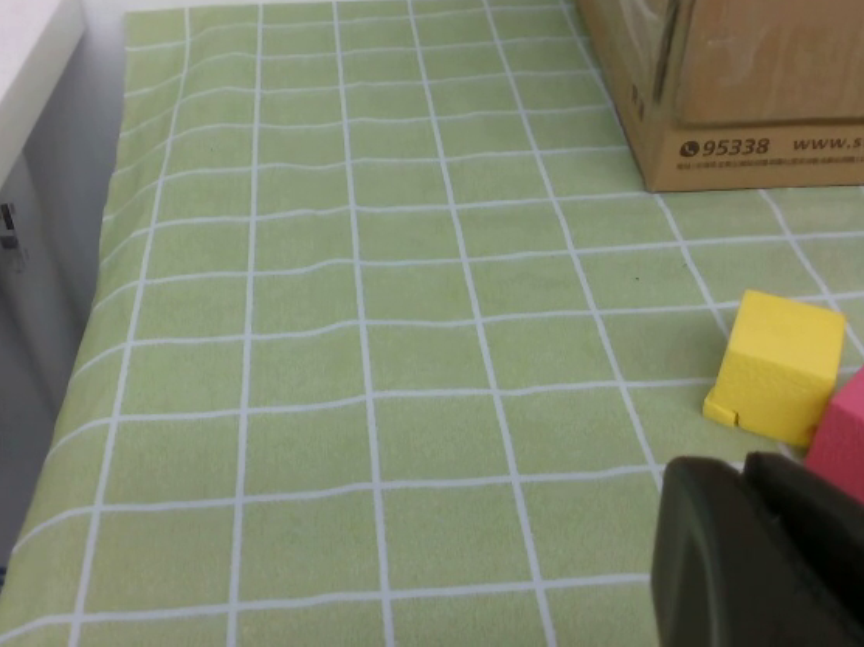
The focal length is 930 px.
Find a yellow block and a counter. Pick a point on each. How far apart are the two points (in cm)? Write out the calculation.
Yellow block: at (781, 368), depth ≈ 32.3 cm
Counter: at (338, 368), depth ≈ 37.9 cm
Gap in the image plane ≈ 15.3 cm
Depth gap = 37.9 - 32.3 = 5.6 cm
Distance = √(gap in the image plane² + depth gap²) = √(15.3² + 5.6²) = 16.3 cm
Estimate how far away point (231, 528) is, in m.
0.32
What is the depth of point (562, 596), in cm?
29.9
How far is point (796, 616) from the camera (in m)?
0.08
